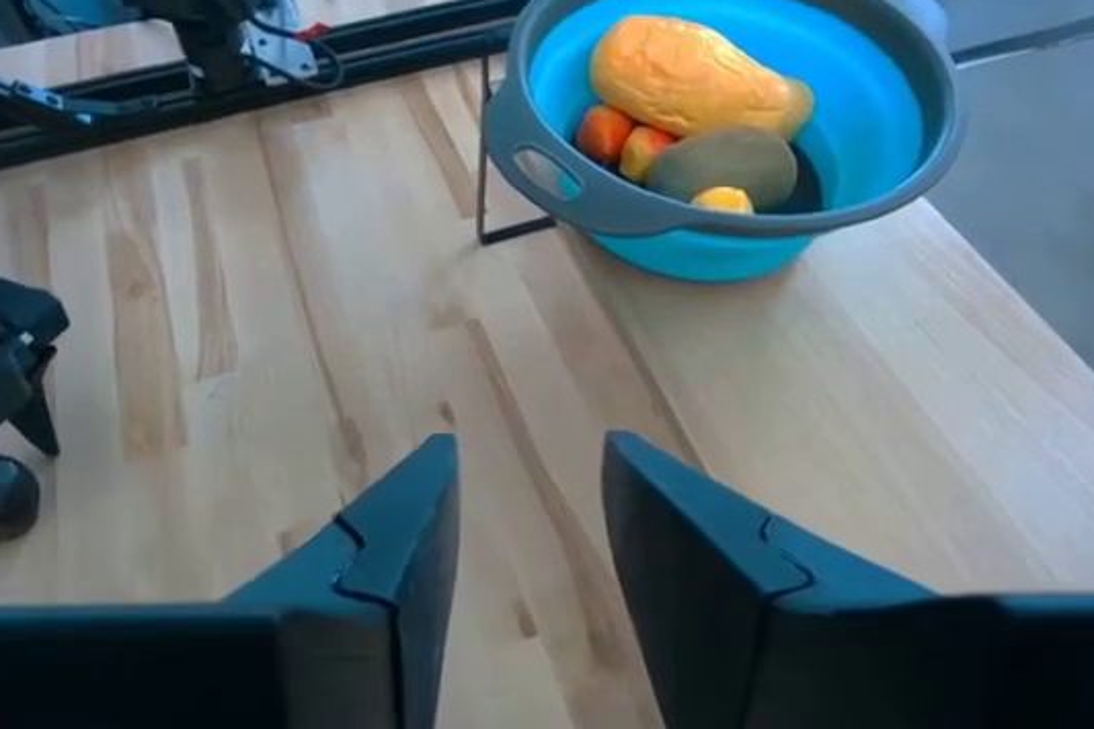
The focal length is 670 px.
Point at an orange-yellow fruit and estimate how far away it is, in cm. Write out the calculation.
Position in the image: (674, 74)
Edge pixels: (599, 45), (803, 125)
Apparent size = sqrt((803 - 599)^2 + (125 - 45)^2) = 219 px
Physical size: about 11.5 cm
Distance = focal length * physical size / apparent size = 670 * 11.5 / 219 = 35.2 cm
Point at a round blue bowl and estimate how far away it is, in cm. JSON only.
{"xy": [828, 37], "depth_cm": 34.6}
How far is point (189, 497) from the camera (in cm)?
43.1
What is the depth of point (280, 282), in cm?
52.5
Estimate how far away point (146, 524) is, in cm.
42.2
